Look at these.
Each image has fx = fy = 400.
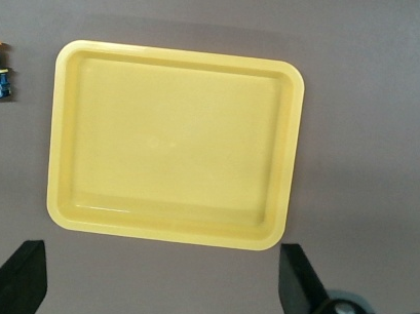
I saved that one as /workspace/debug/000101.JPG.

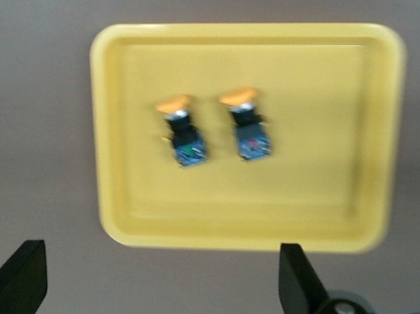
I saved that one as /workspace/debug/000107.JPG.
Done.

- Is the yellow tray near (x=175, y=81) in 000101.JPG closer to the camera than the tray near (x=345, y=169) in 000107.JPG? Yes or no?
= no
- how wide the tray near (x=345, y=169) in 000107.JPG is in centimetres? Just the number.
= 33.8
